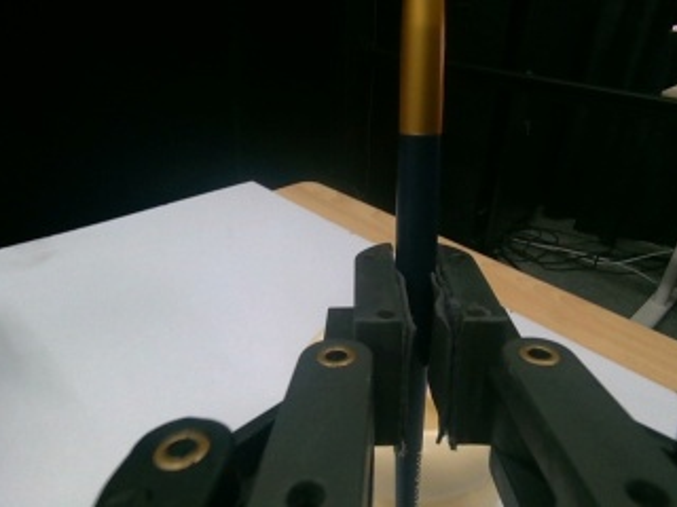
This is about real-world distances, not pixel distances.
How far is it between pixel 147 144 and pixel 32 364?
97.0cm

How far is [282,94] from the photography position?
4.738 feet

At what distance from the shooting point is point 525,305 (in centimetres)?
43.3

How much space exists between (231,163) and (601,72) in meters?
1.454

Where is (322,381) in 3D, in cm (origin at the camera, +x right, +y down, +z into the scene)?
(-0.2, 1.8, 6.5)

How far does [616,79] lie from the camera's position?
1690 millimetres

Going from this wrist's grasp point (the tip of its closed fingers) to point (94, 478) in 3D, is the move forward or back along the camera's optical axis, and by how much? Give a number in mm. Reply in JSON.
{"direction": "forward", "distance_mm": 150}

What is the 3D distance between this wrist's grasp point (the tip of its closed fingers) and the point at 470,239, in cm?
161.6

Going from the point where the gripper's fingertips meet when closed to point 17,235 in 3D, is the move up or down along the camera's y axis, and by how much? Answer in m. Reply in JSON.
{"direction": "up", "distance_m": 0.046}

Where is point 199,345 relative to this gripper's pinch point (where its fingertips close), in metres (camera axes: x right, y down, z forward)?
(-0.121, 0.063, 0.244)

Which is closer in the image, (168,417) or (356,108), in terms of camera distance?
(168,417)

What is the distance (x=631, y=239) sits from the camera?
6.163 feet

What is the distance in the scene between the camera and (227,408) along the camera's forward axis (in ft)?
0.994

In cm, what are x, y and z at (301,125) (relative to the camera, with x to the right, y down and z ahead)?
(-12.0, -42.9, 155.3)

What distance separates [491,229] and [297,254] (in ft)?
4.371

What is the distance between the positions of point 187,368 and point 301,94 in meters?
1.307

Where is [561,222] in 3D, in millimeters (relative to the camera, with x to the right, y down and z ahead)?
(1057, -146, 2098)

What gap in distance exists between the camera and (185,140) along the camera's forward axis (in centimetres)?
127.5

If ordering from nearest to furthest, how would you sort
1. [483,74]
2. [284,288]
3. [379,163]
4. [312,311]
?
[312,311]
[284,288]
[483,74]
[379,163]

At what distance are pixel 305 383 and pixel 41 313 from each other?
0.399m

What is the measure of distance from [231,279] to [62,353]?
142mm

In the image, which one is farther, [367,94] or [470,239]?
[470,239]

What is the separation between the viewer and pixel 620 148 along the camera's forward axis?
176.4 cm

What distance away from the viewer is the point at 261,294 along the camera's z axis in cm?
41.5

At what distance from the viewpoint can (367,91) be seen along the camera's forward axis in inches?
58.43

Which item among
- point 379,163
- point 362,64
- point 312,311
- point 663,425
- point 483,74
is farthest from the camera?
point 379,163

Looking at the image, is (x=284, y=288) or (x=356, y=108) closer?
(x=284, y=288)
